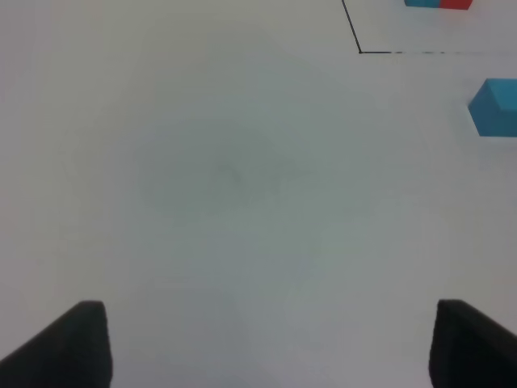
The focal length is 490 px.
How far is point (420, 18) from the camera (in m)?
0.575
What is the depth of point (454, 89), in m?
0.508
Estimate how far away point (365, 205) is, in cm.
40.9
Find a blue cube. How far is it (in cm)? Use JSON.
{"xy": [493, 108], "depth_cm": 44.8}
